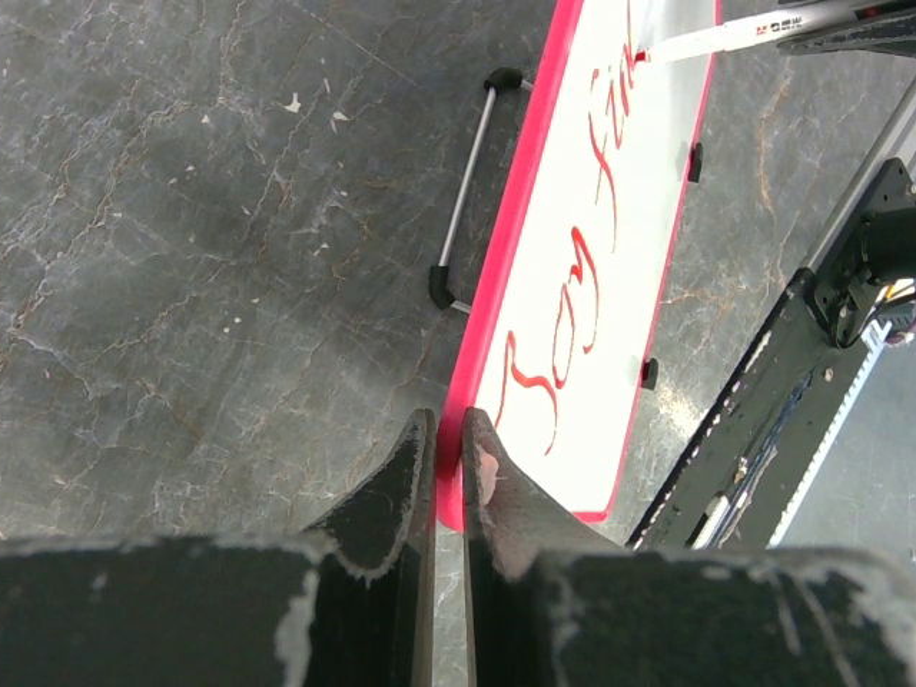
Taken left-right from the claw, the board @ (556, 347) is located 35 millimeters to the right.
The left/right gap between the gripper fingers and the thin metal rod @ (487, 108) measures 22 millimeters to the right.
The forward offset of the thin metal rod @ (487, 108) from the gripper's fingertips along the tool axis is 274 millimeters.
The forward offset of the board @ (556, 347) from the gripper's fingertips along the tool axis is 50 millimeters.
